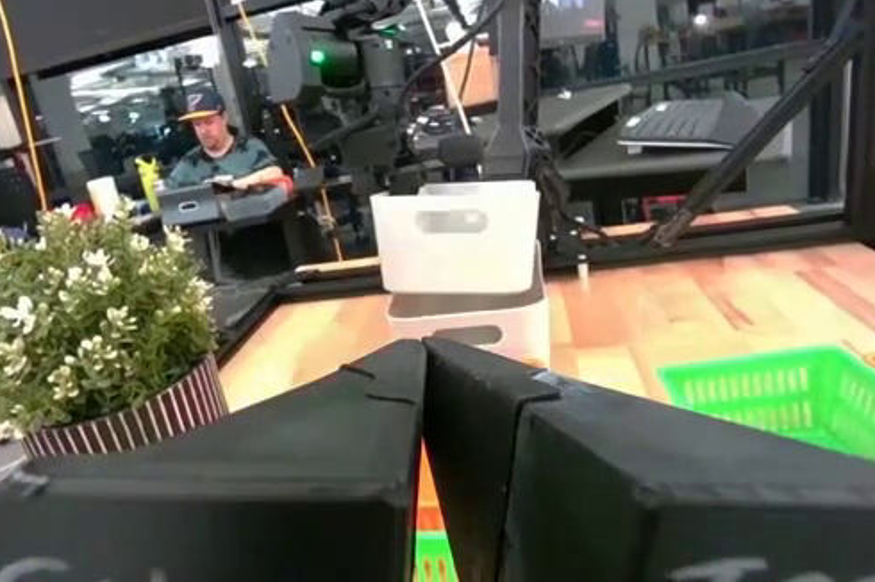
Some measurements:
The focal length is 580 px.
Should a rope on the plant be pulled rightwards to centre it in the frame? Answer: Yes.
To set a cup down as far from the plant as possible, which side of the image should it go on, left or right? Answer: Right.
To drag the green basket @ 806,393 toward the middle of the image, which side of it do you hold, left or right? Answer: Left.
